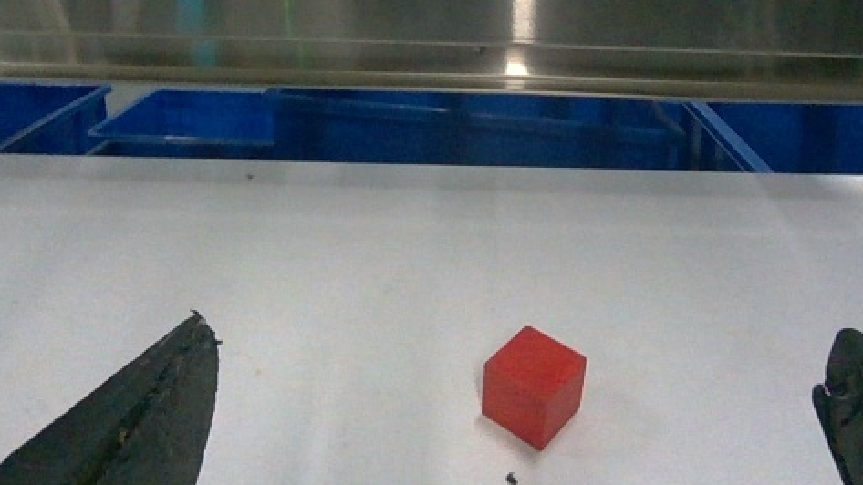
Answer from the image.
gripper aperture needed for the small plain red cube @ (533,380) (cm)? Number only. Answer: 4.7
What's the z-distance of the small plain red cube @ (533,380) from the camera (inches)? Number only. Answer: 13.2
